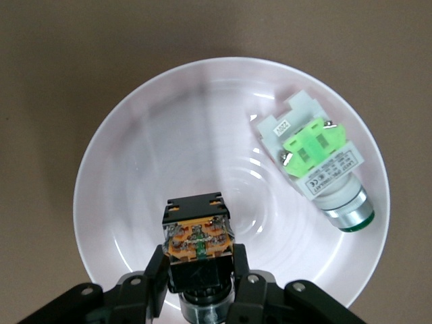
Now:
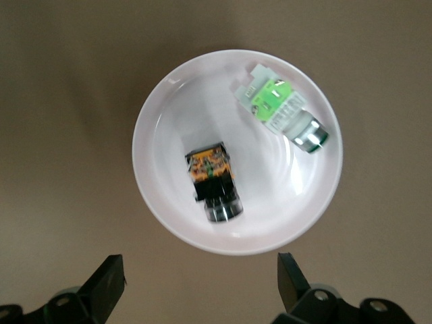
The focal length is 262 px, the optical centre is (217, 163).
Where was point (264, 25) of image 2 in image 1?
[310, 37]
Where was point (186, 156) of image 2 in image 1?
[163, 209]
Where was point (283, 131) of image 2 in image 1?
[317, 197]
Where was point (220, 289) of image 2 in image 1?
out of view
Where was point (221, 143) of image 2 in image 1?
[220, 196]
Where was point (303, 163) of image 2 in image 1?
[325, 236]
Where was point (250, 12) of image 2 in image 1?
[294, 12]
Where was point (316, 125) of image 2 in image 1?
[364, 198]
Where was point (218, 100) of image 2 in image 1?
[224, 129]
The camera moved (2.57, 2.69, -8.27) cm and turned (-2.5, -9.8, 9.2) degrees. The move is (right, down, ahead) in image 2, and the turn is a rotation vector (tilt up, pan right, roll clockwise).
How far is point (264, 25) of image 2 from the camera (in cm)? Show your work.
Match in image 1: (310, 37)
Lens distortion: small
Corrected for the turn = (310, 37) rotated by (2.5, 9.8, -9.2) degrees = (342, -6)
Disparity in x = 342 − 264 = 78 px
Pixels from centre = 342 − 217 = 125 px
Depth = (focal length × move right − pixels from centre × move ahead) / disparity = (262 × 2.57 − 125 × (-8.27)) / 78 = (673.34 − (-1033.75)) / 78 = 1707.09 / 78 = 21.9 cm
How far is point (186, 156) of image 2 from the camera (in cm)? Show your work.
Match in image 1: (163, 209)
Lens distortion: small
Corrected for the turn = (163, 209) rotated by (2.5, 9.8, -9.2) degrees = (215, 201)
Disparity in y = 201 − 156 = 45 px
Pixels from centre = 201 − 163 = 38 px
Depth = (focal length × move down − pixels from centre × move ahead) / disparity = (262 × 2.69 − 38 × (-8.27)) / 45 = (704.78 − (-314.26)) / 45 = 1019.04 / 45 = 22.6 cm
